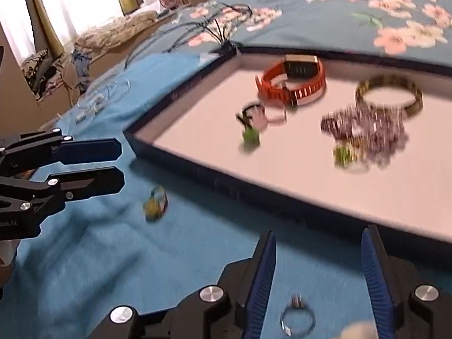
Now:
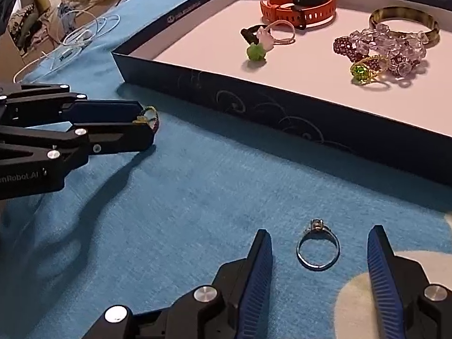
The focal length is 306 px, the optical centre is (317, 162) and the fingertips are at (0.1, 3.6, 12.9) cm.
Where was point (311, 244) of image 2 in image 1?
[292, 315]
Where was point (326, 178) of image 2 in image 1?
[308, 259]
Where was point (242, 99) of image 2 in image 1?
[236, 188]
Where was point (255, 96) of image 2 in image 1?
[247, 187]
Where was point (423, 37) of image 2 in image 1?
[402, 113]
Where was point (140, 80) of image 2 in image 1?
[149, 156]
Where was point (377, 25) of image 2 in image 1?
[361, 100]
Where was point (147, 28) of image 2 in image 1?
[154, 108]
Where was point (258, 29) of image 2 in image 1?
[253, 109]
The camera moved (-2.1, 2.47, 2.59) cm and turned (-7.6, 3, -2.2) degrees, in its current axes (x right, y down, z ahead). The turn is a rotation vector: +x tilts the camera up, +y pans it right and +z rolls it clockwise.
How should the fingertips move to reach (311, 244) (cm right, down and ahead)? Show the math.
Same point in image 1: (292, 315)
Lens distortion: too large to triangulate
Depth by eye ≈ 12.8 cm
Right of the camera = (x − centre x) × depth ÷ focal length = (311 − 317) × 12.8 ÷ 306 = -0.3 cm
Down from the camera = (y − centre y) × depth ÷ focal length = (244 − 162) × 12.8 ÷ 306 = 3.4 cm
From the fingertips = (right, down, depth) − fingertips = (-0.3, 3.4, 12.8) − (0.1, 3.6, 12.9) = (-0.4, -0.2, -0.1) cm
Is that point where the fingertips would close? yes
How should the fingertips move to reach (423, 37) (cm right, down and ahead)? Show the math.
Same point in image 1: (402, 113)
Lens distortion: too large to triangulate
Depth by eye ≈ 21.4 cm
Right of the camera ≈ 8.3 cm
Down from the camera ≈ -9.7 cm
From the fingertips = (right, down, depth) − fingertips = (8.3, -9.7, 21.4) − (0.1, 3.6, 12.9) = (8.2, -13.3, 8.5) cm
Is that point where the fingertips would close? no
